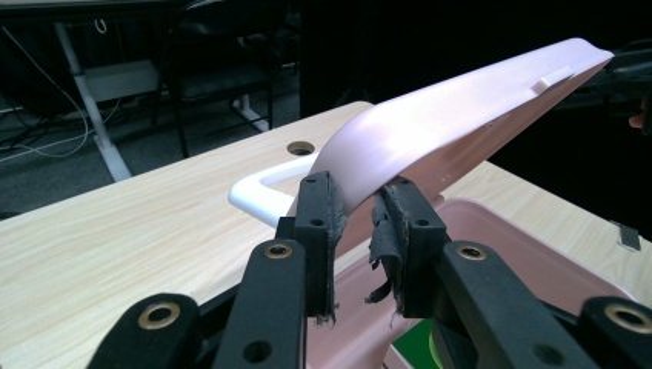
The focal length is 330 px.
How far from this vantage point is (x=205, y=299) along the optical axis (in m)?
0.358

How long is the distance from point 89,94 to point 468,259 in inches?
68.18

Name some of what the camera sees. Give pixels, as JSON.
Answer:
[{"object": "raised pink lid", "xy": [463, 116]}]

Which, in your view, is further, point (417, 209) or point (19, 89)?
point (19, 89)

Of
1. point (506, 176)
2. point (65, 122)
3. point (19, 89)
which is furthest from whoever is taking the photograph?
point (65, 122)

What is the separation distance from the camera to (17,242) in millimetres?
399

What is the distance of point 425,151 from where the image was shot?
0.097 meters

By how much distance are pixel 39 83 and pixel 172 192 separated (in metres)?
1.632

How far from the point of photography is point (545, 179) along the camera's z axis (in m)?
1.040

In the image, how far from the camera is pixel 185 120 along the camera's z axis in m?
1.878

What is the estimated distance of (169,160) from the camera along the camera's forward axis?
1.584m

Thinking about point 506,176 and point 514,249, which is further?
point 506,176

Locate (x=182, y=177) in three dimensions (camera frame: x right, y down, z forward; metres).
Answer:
(-0.223, -0.011, 0.516)

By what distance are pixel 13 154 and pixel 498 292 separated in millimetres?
2093

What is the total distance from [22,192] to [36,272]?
1330mm

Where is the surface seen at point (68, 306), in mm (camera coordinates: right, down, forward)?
(-265, 125, 340)

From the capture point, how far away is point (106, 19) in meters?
0.982

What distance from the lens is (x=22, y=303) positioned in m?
0.340
